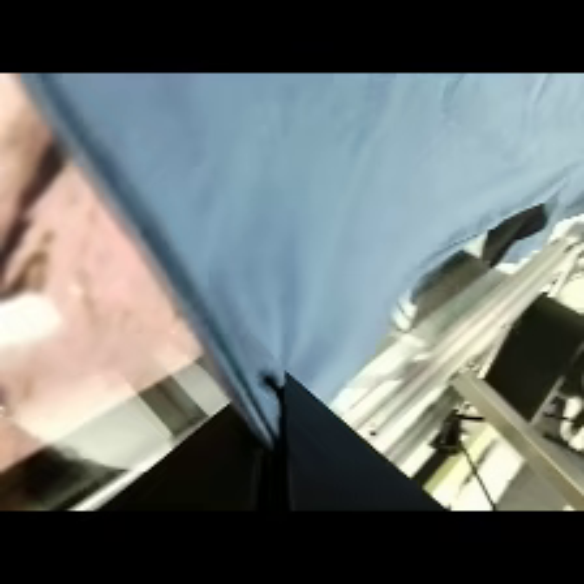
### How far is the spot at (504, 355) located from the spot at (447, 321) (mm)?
210

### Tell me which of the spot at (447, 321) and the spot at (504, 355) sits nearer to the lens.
spot at (447, 321)

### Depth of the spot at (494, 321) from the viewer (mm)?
641

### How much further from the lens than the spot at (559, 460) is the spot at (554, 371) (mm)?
165

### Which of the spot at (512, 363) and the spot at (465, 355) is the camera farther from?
spot at (512, 363)

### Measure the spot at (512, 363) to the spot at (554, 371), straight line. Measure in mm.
45

